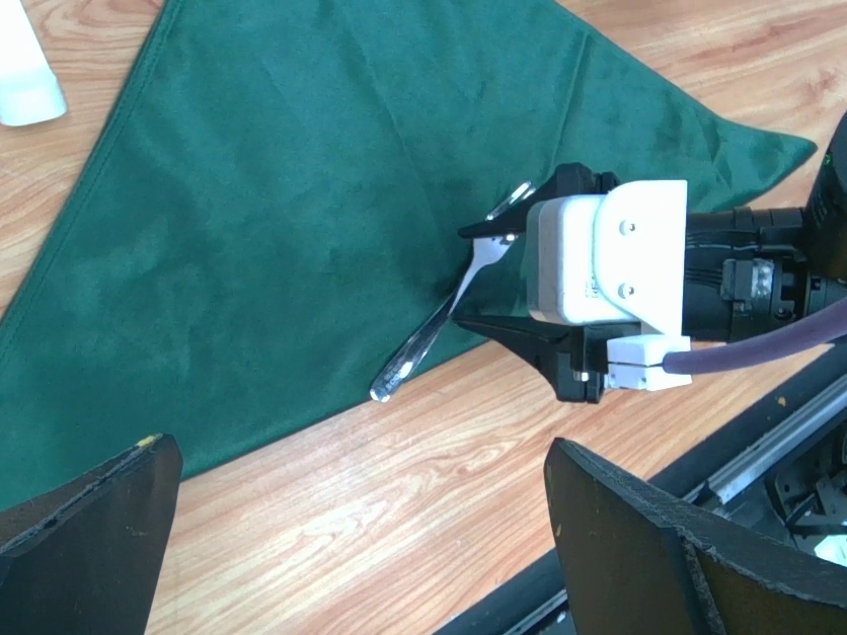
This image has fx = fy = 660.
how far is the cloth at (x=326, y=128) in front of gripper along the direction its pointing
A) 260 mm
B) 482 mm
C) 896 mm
A
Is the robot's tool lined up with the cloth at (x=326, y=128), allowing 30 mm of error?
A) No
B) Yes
A
